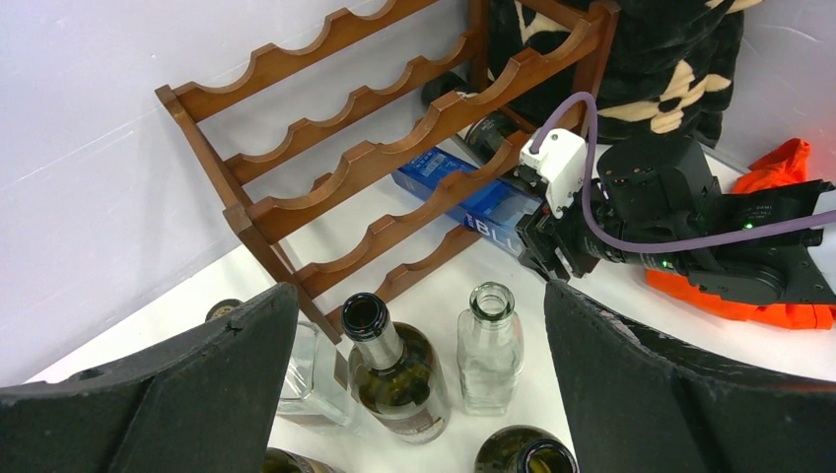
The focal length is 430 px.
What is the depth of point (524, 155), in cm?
38.7
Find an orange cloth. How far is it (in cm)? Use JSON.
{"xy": [779, 169], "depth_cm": 59.3}
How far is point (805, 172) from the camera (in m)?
0.621
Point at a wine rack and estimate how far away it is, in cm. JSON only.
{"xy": [262, 221], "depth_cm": 34.1}
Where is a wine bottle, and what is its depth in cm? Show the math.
Pixel: (395, 378)
Endpoints: (350, 378), (435, 357)
Apparent size = √((435 − 350)² + (378 − 357)²) = 88 px
Actual size ≈ 6.8 cm
Distance = focal length × actual size / apparent size = 430 × 6.8 / 88 = 33.2 cm
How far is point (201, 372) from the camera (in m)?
0.084
